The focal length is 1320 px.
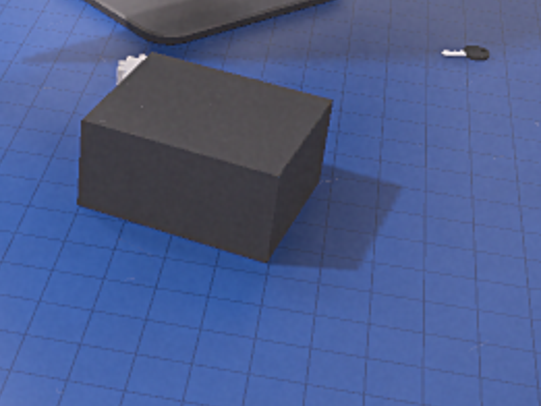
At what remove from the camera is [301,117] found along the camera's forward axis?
2.740 ft

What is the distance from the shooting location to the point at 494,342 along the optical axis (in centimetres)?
77.1

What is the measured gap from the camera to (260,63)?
1.034 metres

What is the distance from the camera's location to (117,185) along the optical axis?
0.816 metres

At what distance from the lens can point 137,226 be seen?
0.824m

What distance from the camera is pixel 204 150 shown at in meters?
0.787

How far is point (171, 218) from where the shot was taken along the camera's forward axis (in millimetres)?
815

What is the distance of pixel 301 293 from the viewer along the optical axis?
0.787 metres
